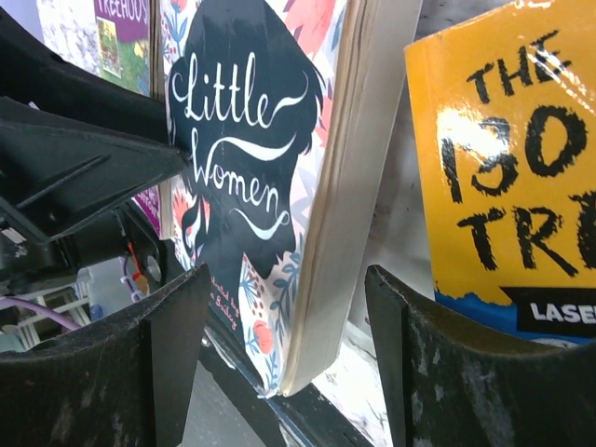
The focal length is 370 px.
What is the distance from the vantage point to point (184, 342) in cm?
11.7

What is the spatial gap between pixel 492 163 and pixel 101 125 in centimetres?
20.9

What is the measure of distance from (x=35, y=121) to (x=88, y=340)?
131 millimetres

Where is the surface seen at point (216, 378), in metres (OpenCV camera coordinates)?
(-0.085, 0.154, 0.368)

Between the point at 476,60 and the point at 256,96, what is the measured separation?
7.4 cm

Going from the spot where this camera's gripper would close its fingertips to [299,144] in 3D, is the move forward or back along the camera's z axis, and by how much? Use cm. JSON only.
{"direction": "back", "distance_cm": 3.3}

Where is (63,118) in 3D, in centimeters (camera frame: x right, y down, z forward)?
(-11.0, -5.0, 16.7)

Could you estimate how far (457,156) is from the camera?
0.289ft

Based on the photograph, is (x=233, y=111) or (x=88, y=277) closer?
(x=233, y=111)

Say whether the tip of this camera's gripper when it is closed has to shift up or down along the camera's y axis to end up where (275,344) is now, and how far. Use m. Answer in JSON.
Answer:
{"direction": "down", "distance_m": 0.032}

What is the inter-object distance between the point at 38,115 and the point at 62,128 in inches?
0.47

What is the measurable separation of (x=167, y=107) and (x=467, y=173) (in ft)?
0.540

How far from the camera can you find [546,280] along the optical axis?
0.080 meters

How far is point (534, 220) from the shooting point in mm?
79

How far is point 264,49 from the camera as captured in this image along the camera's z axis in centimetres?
11.9

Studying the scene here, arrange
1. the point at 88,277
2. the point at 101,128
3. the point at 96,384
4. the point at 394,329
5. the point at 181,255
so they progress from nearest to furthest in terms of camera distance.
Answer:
the point at 96,384, the point at 394,329, the point at 101,128, the point at 181,255, the point at 88,277

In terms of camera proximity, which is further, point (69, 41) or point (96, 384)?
point (69, 41)

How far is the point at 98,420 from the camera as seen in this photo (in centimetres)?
6.9

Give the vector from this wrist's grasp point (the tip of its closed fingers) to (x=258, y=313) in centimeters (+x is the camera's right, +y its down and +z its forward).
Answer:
(-1.3, 2.0, 1.7)

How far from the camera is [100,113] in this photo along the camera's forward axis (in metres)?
0.206

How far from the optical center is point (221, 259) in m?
0.187

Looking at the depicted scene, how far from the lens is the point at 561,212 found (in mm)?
75

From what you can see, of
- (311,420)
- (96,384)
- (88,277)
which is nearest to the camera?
(96,384)

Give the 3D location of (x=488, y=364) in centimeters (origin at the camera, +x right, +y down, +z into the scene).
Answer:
(2.7, 2.0, 5.2)

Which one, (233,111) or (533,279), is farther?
(233,111)

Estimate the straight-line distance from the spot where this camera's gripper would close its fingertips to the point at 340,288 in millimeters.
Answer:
24

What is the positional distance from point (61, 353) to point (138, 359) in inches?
0.89
